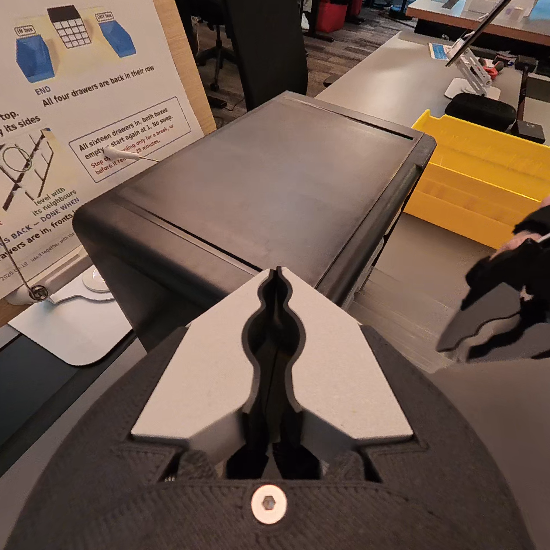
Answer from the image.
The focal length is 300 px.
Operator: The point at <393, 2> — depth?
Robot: 5.153 m.
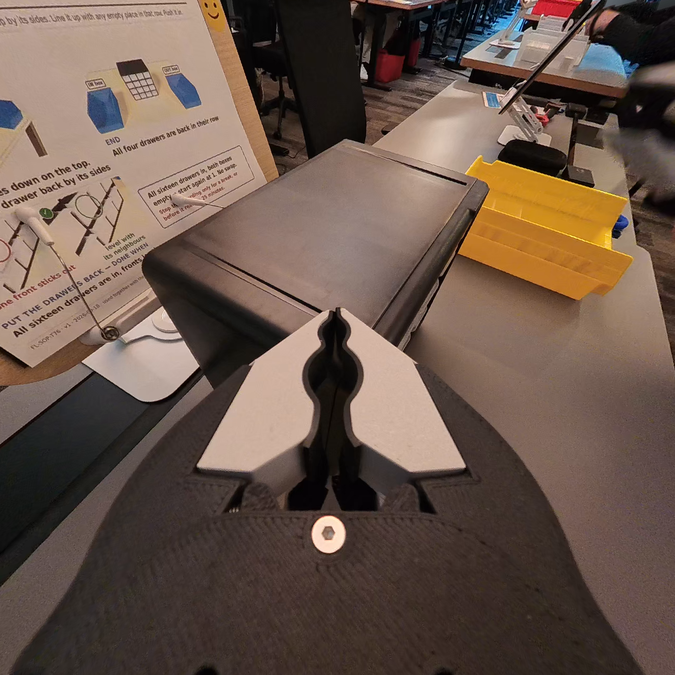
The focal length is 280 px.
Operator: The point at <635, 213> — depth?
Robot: 2.140 m.
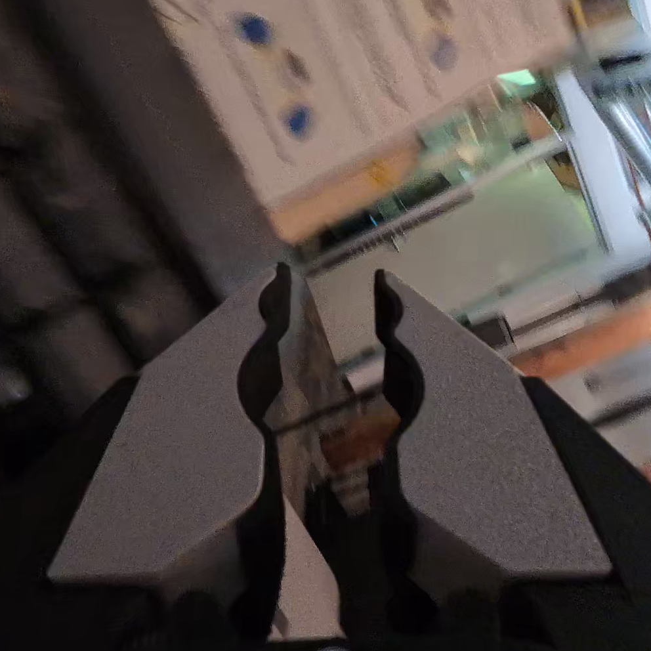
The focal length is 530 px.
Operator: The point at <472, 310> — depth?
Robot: 4.314 m.
